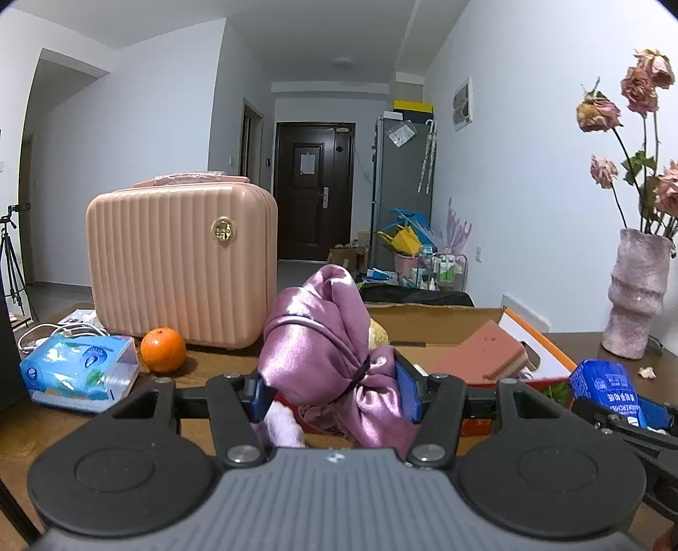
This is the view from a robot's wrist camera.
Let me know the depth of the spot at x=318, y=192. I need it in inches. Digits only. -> 181.5
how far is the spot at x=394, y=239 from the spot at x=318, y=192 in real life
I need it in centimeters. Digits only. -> 229.9
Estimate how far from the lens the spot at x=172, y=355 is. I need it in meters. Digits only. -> 0.357
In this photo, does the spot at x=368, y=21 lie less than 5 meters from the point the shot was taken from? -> yes
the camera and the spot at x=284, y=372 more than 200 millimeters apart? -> no
